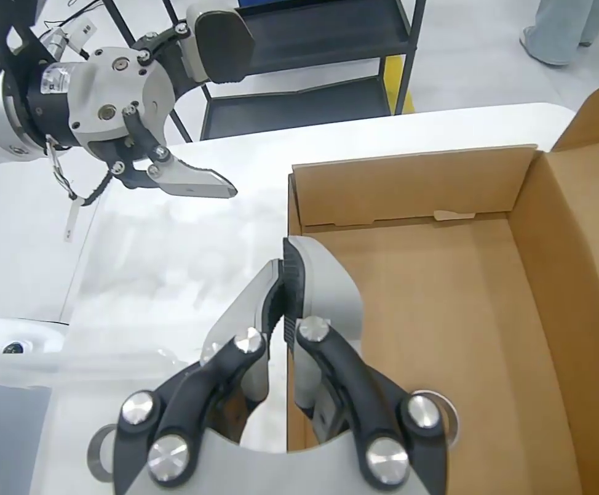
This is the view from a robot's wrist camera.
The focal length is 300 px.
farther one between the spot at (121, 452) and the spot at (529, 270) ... the spot at (529, 270)
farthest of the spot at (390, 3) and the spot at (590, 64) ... the spot at (590, 64)
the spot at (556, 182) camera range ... 9.5 in
